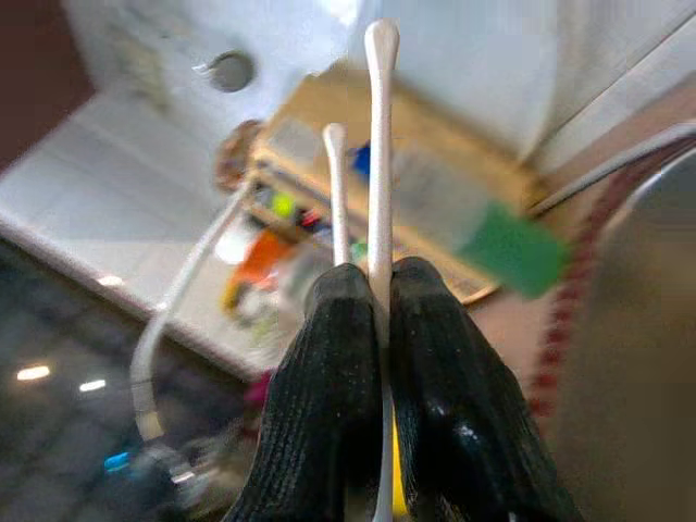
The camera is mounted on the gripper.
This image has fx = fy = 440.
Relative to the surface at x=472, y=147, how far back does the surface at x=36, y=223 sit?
44.0 centimetres
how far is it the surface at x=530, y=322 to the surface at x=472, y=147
20.4 centimetres
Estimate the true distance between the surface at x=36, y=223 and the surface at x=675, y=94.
107.5 centimetres
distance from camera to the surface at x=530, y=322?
35.8 centimetres
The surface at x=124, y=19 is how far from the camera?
63.7 centimetres
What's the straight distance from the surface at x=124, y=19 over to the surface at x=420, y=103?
47.6 centimetres
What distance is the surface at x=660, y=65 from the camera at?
33.8 centimetres
